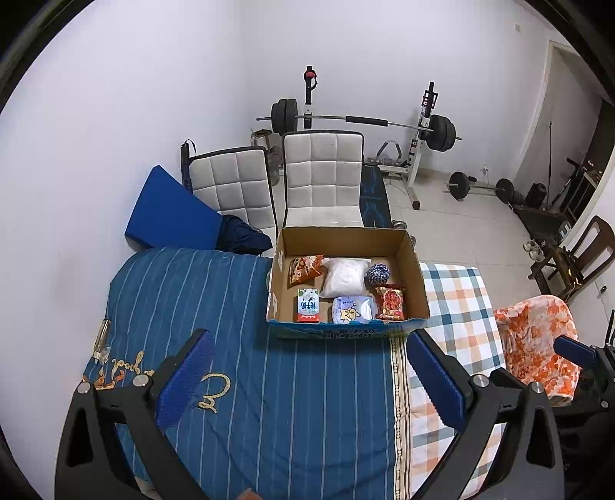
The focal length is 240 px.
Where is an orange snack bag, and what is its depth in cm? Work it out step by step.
Pixel: (303, 267)
Opposite edges: (288, 274), (322, 264)
Span in the image = √((322 − 288)² + (274 − 264)²) = 35 px
Physical span ≈ 8.9 cm
Distance from the camera = focal length × physical span / span in the image = 240 × 8.9 / 35 = 61.0 cm
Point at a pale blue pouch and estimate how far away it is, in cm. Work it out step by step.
Pixel: (351, 309)
Opposite edges: (331, 310), (374, 309)
Span in the image = √((374 − 331)² + (310 − 309)²) = 43 px
Physical span ≈ 10.0 cm
Distance from the camera = focal length × physical span / span in the image = 240 × 10.0 / 43 = 55.8 cm
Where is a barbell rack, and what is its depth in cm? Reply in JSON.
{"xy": [365, 121], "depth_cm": 155.4}
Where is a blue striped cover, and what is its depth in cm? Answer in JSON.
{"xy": [269, 384], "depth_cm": 45.4}
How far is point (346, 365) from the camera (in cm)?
48.0
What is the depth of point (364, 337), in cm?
50.5
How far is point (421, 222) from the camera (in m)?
1.797
